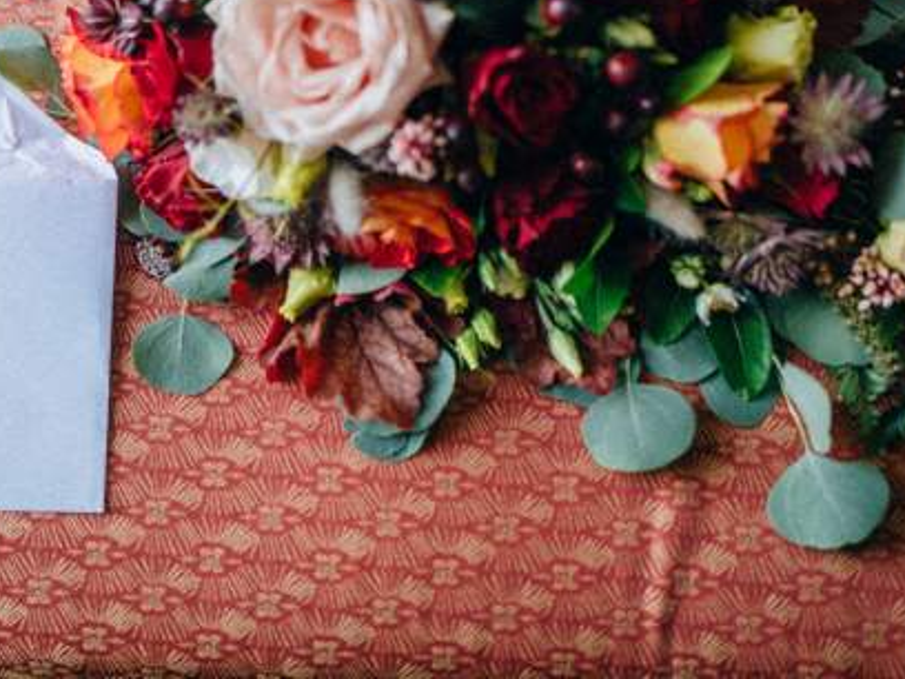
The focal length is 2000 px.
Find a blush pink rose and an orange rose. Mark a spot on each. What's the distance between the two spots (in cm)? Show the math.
Blush pink rose: pixel (322, 47), depth ≈ 77.8 cm
Orange rose: pixel (719, 138), depth ≈ 79.2 cm
Difference across the image ≈ 16.2 cm
Depth difference = 79.2 − 77.8 = 1.4 cm
Distance = √(difference across the image² + depth difference²) = √(16.2² + 1.4²) = 16.3 cm
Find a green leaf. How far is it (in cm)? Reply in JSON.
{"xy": [828, 502], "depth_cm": 88.4}
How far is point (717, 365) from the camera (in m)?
0.901
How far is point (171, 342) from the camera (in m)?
0.932
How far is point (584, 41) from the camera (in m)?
0.813
